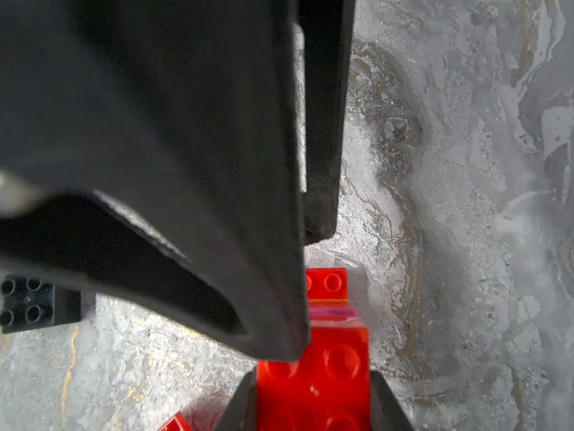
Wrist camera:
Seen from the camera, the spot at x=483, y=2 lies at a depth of 20 cm.
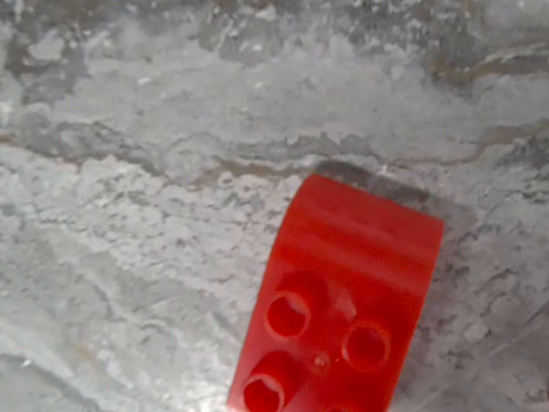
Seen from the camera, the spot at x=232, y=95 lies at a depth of 13 cm.
